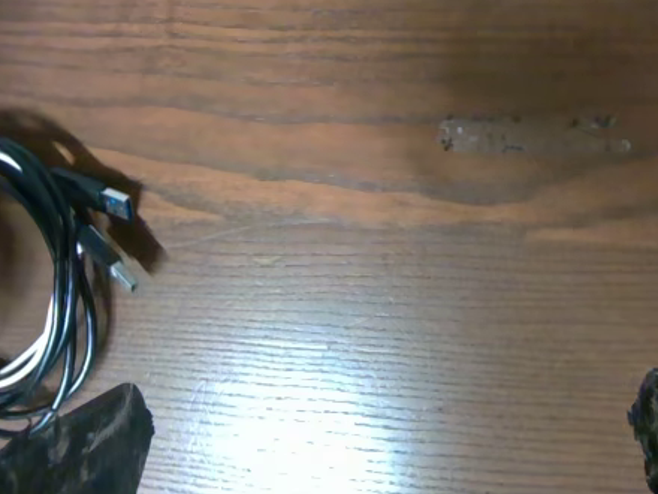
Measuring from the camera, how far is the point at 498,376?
0.214 meters

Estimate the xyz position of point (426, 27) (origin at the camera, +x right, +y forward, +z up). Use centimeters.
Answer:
(4.4, 21.2, 9.7)

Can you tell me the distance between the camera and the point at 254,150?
0.755 ft

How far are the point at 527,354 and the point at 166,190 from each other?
0.184 meters

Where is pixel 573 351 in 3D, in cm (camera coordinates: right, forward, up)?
(11.0, 20.7, -4.7)

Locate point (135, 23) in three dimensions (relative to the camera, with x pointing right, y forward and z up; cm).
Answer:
(-9.0, 23.8, 10.5)

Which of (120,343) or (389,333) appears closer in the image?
(389,333)

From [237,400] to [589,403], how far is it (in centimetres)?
16.5

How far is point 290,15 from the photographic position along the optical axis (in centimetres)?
22.4

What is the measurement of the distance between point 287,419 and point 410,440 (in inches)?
2.33

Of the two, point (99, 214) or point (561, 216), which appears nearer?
point (561, 216)

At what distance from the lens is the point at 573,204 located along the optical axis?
20.4 cm

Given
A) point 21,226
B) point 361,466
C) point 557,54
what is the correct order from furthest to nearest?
point 21,226, point 361,466, point 557,54

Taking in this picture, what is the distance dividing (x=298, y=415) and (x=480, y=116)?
162 mm

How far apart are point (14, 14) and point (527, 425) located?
311 millimetres

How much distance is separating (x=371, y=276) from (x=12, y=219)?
180 mm

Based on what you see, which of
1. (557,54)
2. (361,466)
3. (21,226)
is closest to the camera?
(557,54)

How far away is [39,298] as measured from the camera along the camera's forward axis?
25.5cm

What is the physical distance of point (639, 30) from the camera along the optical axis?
19.5cm

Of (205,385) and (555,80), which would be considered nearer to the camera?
(555,80)

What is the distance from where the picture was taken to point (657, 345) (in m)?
0.200

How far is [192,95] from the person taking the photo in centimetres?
23.4

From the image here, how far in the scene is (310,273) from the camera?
228 millimetres
